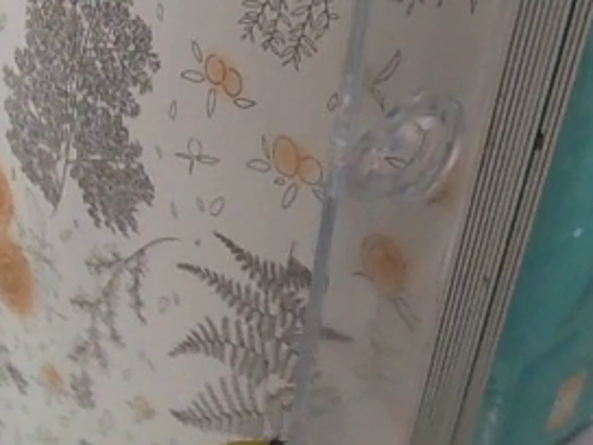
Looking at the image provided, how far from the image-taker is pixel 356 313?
27.0cm

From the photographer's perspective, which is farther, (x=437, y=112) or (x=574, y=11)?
(x=437, y=112)

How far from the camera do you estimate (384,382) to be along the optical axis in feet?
0.89

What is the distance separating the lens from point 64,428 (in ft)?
1.41

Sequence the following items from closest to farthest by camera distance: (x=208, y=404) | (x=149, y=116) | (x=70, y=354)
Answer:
(x=149, y=116) < (x=208, y=404) < (x=70, y=354)

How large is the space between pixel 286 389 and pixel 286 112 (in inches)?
4.03

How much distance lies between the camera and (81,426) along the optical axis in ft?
1.37

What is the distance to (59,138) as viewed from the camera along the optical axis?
0.35 m

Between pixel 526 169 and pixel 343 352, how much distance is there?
7.48 inches

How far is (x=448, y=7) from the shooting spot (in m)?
0.21

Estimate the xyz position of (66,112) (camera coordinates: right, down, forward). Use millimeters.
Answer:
(-86, -42, 338)

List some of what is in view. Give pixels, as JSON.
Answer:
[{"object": "clear plastic tray", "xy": [400, 127]}]

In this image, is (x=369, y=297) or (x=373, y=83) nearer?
(x=373, y=83)

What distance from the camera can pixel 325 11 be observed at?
0.24 meters

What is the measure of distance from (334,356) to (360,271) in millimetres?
36

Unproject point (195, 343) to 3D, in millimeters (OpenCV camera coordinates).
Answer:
(-37, 45, 333)

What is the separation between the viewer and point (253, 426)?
32.6 centimetres

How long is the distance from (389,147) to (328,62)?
0.03 metres
